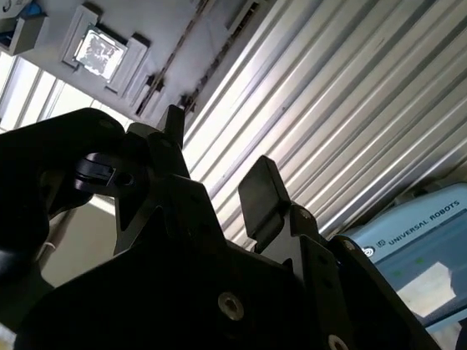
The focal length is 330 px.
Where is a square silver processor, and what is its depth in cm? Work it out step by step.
Position in the image: (99, 53)
Edge pixels: (80, 42), (119, 64)
Size in the image = √((119 − 80)² + (64 − 42)²) = 45 px
Real size ≈ 3.7 cm
Distance from the camera = focal length × real size / size in the image = 330 × 3.7 / 45 = 27.1 cm
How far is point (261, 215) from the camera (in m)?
0.13
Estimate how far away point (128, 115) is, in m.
0.33
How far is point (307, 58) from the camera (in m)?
0.30
